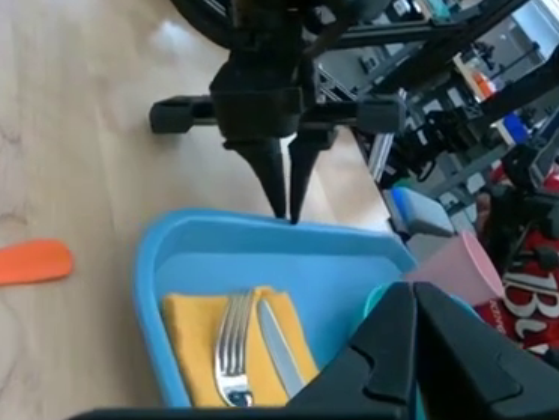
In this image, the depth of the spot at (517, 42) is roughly 467.0 centimeters.
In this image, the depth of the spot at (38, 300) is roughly 23.8 centimeters.
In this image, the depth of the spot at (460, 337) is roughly 7.3 centimeters.
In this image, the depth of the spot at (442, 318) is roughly 8.1 centimeters.
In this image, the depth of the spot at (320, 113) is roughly 34.9 centimeters.
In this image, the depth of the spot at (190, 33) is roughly 51.0 centimeters.
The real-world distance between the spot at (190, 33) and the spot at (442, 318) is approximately 48.4 centimeters.
